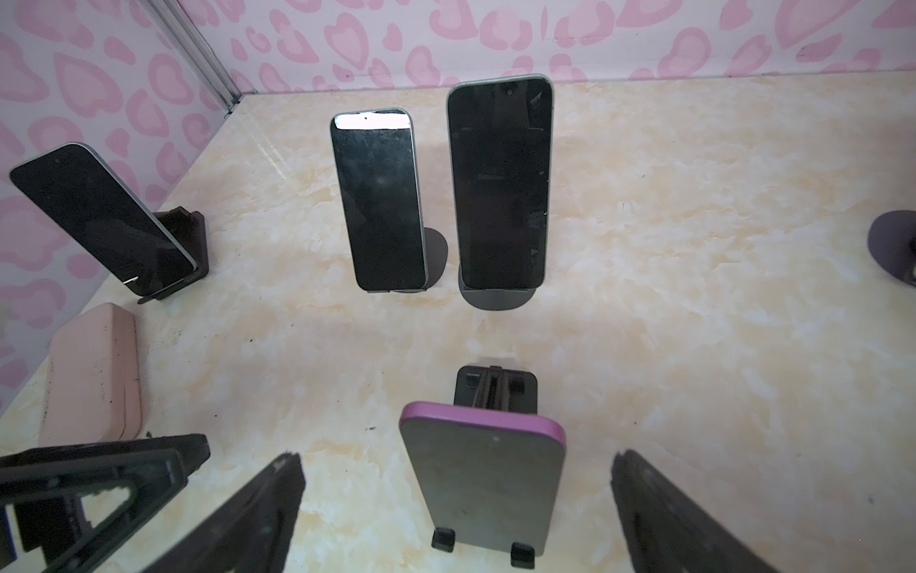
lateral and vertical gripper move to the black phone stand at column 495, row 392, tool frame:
3.3 centimetres right / 8.6 centimetres down
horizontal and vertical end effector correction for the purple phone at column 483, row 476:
1.5 centimetres right / 5.8 centimetres down
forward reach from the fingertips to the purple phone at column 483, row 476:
3.8 centimetres
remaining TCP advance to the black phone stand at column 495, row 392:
12.1 centimetres
